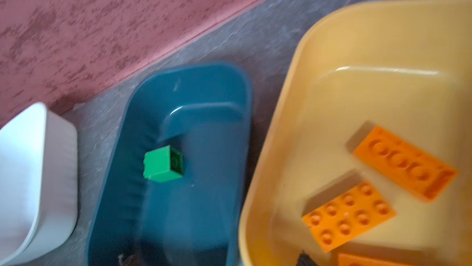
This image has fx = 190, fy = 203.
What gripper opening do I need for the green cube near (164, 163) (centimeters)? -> 5.0 centimetres
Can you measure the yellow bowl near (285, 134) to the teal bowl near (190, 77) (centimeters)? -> 13.1 centimetres
